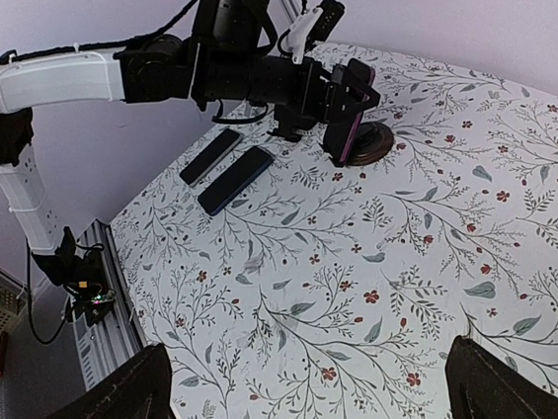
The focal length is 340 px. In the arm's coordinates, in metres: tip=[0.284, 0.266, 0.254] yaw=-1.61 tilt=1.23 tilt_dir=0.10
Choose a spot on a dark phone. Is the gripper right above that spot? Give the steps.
Dark phone: at (340, 133)
Spot straight below the gripper: (407, 416)
Gap right in the image: about -0.021 m
Gap up in the image: about 0.372 m
Image right, in the arm's axes = (cos(yaw), sin(yaw)) = (cos(-1.61), sin(-1.61)) = (-0.039, -0.999)
Image up, in the arm's axes = (-sin(yaw), cos(yaw)) = (0.999, -0.039)
Move = gap right * image right + gap up * image up = -0.021 * (-0.039, -0.999) + 0.372 * (0.999, -0.039) = (0.372, 0.006) m
New position = tip + move = (0.284, 0.266) + (0.372, 0.006) = (0.656, 0.272) m
Length of the move = sqrt(0.372^2 + 0.006^2) = 0.372 m
Lined up (within 0.02 m)? 0.372 >= 0.02, so no
